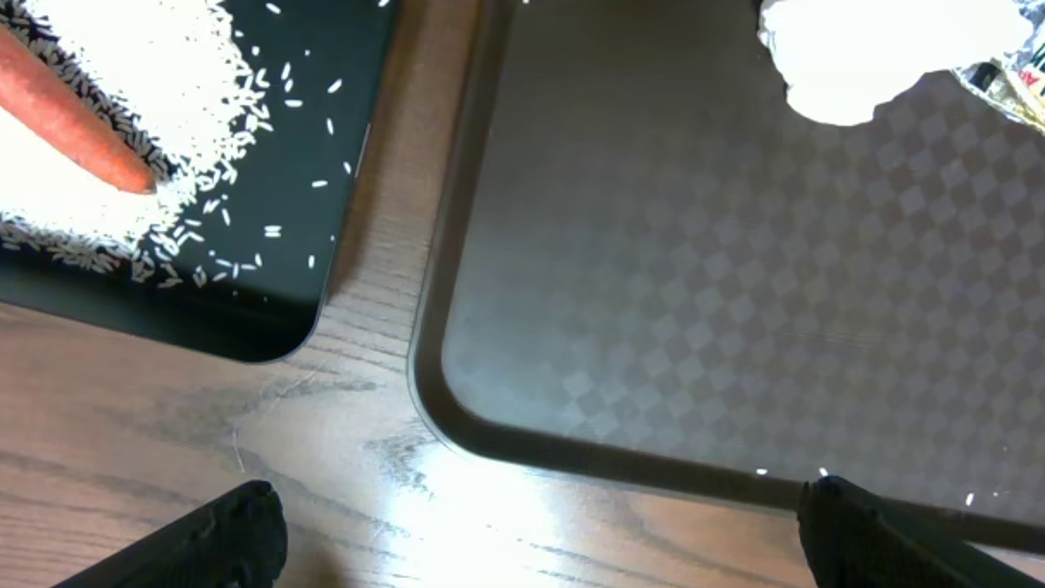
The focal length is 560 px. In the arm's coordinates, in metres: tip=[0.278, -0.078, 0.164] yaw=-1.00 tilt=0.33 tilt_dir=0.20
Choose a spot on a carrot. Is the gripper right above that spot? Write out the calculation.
Carrot: at (23, 87)
Spot straight below the gripper: (491, 327)
Offset right in the image: about -0.177 m
Offset up in the image: about 0.098 m
Image right, in the arm's axes = (cos(yaw), sin(yaw)) = (cos(-1.00), sin(-1.00)) = (0.540, -0.841)
Image up, in the arm's axes = (-sin(yaw), cos(yaw)) = (0.841, 0.540)
Move = offset right * image right + offset up * image up = -0.177 * (0.540, -0.841) + 0.098 * (0.841, 0.540) = (-0.013, 0.202) m
Goal = tip + move = (0.278, -0.078) + (-0.013, 0.202) = (0.265, 0.124) m
Length of the move = sqrt((-0.013)^2 + 0.202^2) = 0.202 m
Lined up (within 0.02 m)? 0.202 >= 0.02, so no
